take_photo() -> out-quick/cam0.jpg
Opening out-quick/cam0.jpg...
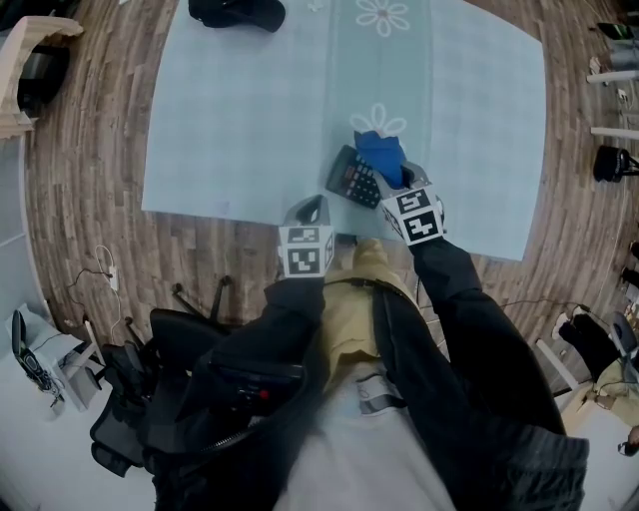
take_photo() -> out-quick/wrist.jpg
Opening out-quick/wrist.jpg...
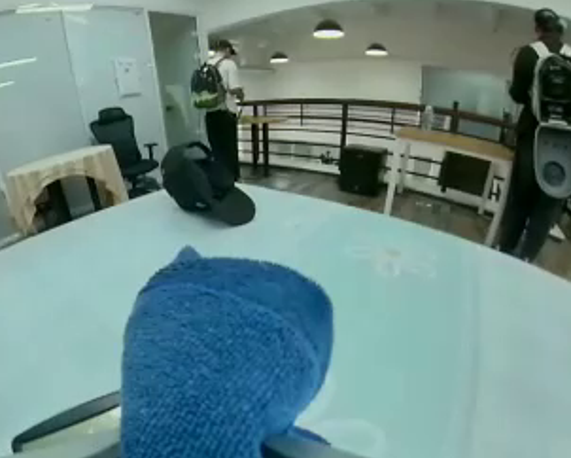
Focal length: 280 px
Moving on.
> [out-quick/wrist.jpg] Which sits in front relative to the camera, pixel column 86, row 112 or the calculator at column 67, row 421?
calculator at column 67, row 421
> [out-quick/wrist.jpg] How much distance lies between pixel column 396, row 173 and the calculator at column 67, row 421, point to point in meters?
2.65
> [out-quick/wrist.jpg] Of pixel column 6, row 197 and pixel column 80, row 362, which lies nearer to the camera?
pixel column 80, row 362
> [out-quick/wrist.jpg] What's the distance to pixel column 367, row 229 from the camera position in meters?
0.54
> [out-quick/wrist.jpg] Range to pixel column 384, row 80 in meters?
5.29
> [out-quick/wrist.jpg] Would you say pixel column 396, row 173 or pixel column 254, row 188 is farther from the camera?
pixel column 396, row 173
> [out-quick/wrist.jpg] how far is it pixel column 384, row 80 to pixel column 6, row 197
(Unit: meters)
6.08
